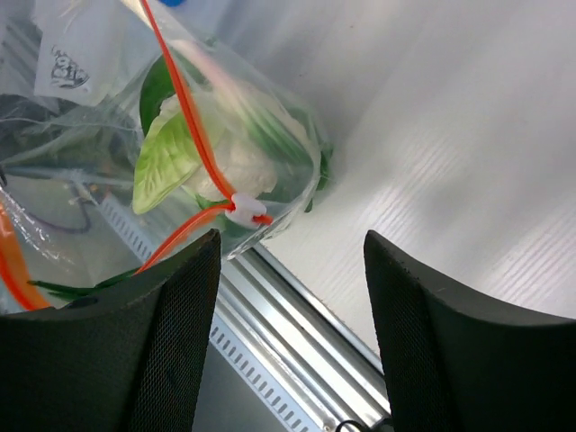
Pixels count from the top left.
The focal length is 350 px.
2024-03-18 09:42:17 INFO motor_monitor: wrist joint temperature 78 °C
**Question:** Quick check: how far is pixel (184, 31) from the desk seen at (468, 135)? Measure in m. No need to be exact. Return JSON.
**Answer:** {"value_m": 0.24}

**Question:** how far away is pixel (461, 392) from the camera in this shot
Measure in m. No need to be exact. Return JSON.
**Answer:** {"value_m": 0.07}

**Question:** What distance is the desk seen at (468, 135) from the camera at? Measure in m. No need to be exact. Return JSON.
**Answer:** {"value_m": 0.30}

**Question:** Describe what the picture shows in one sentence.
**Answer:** Two dark gripper fingers are held over a pale surface beside a clear bag with an orange cord and green and whitish items inside.

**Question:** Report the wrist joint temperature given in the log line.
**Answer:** 78 °C

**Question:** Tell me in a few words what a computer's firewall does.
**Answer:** Blocks unwanted network traffic

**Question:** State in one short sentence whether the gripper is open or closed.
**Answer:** The gripper is open.

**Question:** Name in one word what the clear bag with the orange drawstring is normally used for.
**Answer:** Storage

